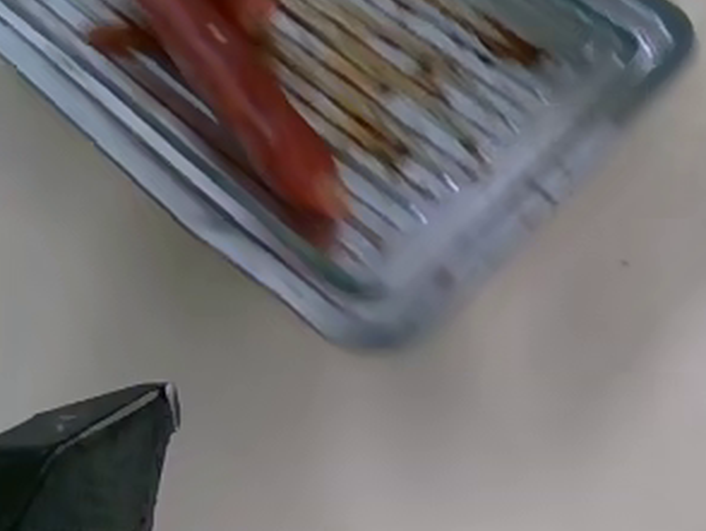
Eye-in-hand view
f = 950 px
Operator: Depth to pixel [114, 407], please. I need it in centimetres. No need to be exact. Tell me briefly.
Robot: Pixel [114, 407] is at a depth of 10 centimetres.
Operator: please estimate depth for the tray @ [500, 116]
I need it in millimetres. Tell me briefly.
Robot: The tray @ [500, 116] sits 273 millimetres from the camera.
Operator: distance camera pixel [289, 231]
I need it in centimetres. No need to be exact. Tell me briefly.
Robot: Measured from the camera, pixel [289, 231] is 23 centimetres away.
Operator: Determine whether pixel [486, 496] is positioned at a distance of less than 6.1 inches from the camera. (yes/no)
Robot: no
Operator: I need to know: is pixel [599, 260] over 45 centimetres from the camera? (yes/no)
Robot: no
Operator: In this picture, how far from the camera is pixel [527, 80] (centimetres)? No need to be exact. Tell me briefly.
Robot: The camera sees pixel [527, 80] at a depth of 28 centimetres.
